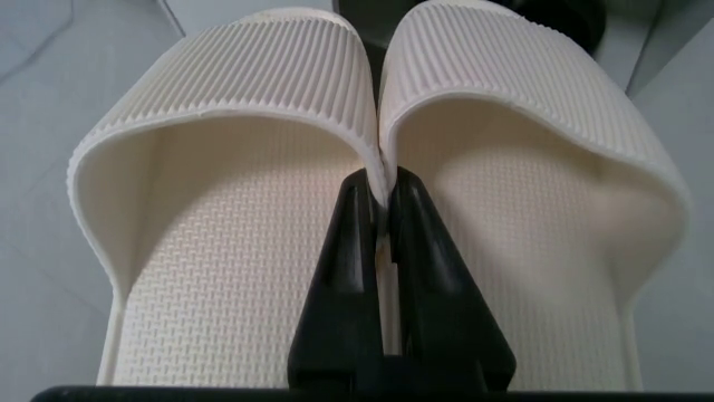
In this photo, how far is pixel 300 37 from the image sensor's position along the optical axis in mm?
193

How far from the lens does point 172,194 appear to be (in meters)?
0.208

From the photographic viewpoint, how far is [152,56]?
3.271ft
